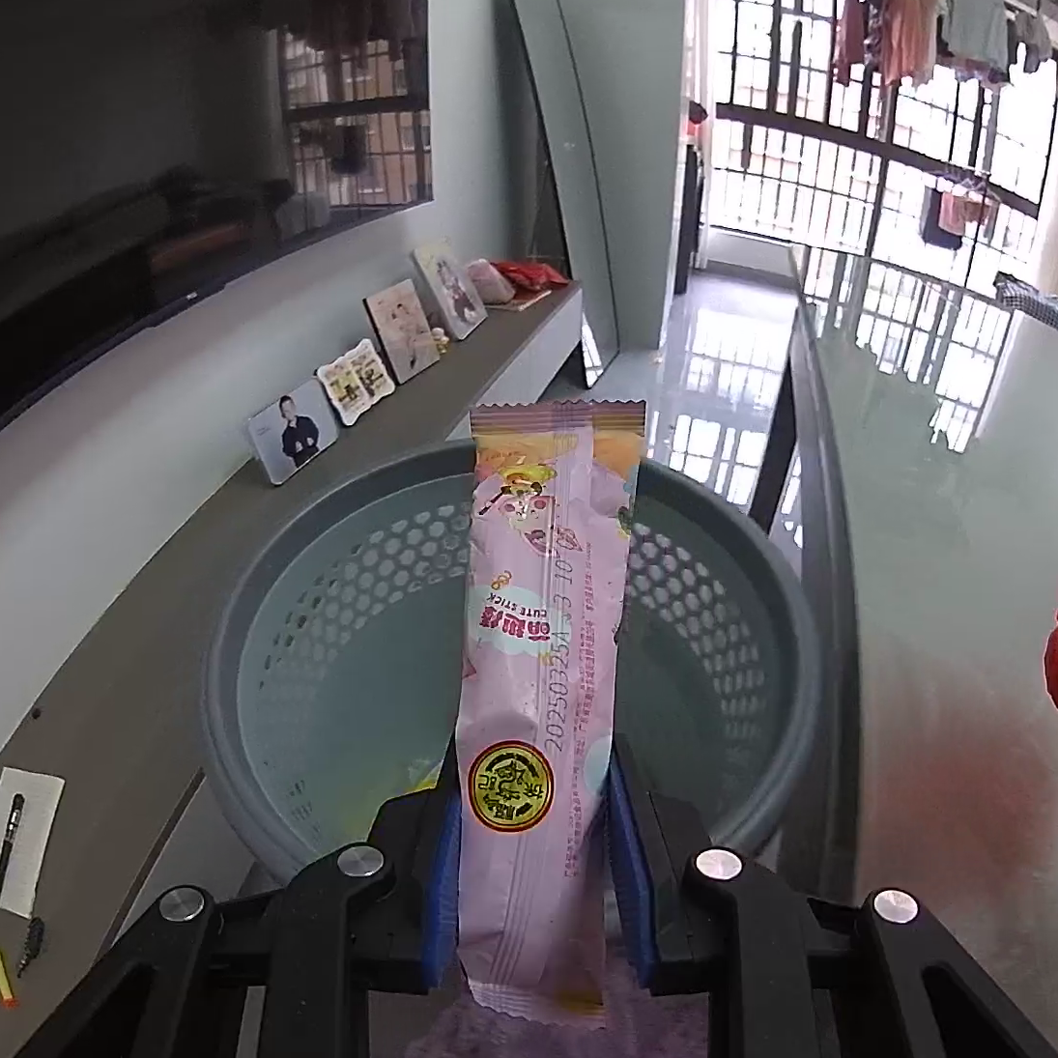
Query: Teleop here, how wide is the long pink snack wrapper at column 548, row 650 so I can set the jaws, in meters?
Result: 0.026 meters
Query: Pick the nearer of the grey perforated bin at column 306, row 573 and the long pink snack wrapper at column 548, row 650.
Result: the long pink snack wrapper
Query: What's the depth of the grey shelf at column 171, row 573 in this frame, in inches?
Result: 27.8 inches
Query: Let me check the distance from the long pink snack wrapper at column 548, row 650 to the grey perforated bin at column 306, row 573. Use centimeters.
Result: 21.6 centimeters
